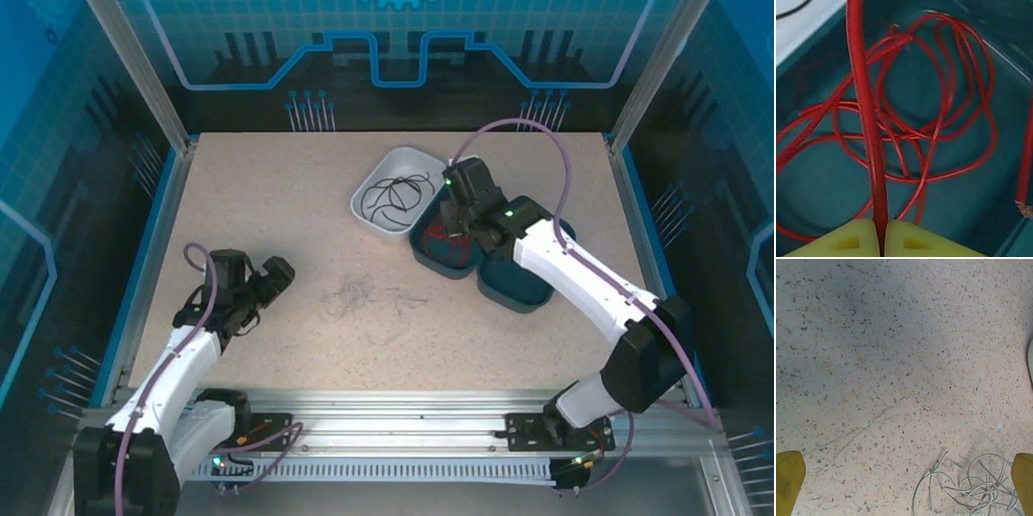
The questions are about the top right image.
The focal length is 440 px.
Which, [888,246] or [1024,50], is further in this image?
[1024,50]

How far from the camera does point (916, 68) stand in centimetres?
32.5

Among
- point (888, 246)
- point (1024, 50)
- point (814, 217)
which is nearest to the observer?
point (888, 246)

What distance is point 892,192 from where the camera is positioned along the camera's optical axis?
0.302 meters

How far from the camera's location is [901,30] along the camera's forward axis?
0.328 metres

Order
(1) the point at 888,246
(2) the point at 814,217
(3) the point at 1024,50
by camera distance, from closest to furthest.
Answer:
(1) the point at 888,246 < (2) the point at 814,217 < (3) the point at 1024,50

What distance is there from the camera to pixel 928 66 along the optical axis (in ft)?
1.073

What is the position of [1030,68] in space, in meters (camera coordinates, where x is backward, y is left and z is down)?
(-0.327, -0.094, -0.046)

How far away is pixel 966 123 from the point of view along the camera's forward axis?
313 millimetres

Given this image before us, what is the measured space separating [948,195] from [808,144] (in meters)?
0.102

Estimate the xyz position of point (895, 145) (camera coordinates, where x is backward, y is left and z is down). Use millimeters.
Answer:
(-306, 7, 11)

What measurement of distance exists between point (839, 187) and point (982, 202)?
98 millimetres

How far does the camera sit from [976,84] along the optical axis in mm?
328

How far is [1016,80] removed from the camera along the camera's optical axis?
33.3 cm

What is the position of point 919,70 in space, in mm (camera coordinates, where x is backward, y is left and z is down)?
(-325, -11, -44)

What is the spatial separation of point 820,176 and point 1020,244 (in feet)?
0.442

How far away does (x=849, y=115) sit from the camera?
31.1 cm

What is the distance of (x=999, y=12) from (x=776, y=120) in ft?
0.568

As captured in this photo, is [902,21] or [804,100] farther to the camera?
[902,21]

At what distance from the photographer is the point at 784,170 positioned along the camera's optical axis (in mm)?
295

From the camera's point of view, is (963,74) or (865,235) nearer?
(865,235)

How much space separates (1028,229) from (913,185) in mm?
87

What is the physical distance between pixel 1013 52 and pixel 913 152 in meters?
0.107
